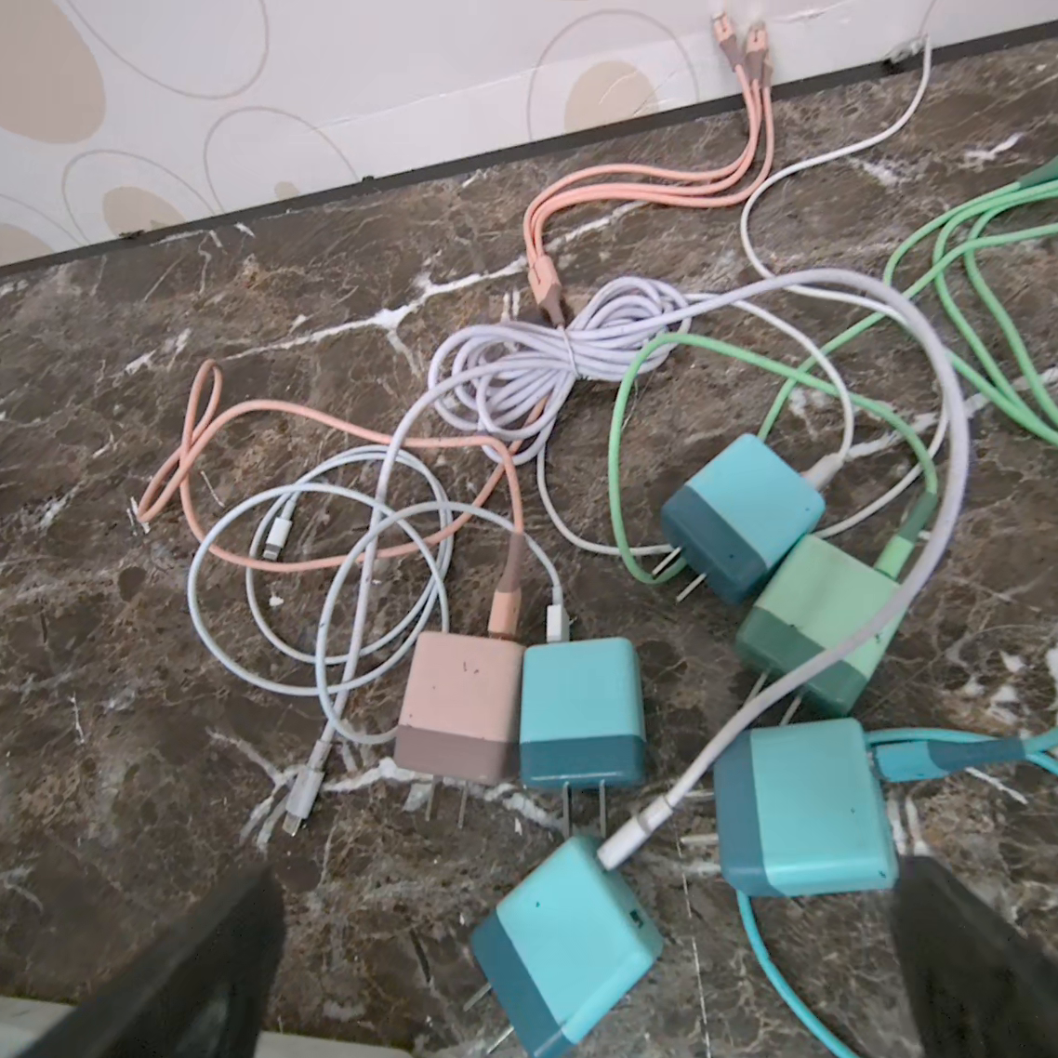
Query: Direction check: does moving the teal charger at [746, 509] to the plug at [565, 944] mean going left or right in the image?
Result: left
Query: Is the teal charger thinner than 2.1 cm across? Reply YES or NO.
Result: NO
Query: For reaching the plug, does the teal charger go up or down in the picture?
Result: down
